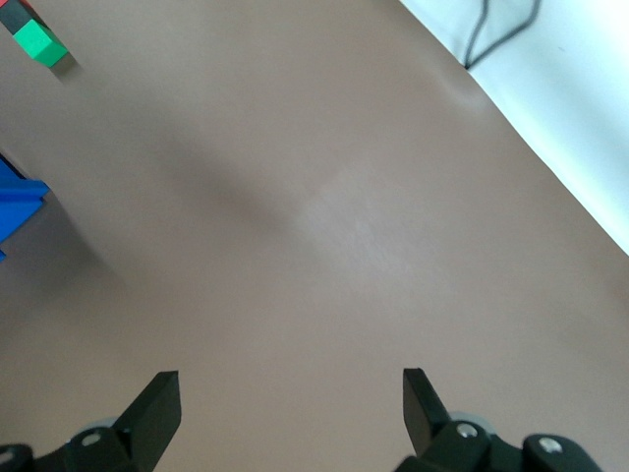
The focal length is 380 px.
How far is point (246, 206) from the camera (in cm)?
55.2
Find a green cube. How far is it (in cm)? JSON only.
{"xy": [35, 38], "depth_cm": 48.1}
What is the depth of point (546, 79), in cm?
55.4
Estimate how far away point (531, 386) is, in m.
0.59
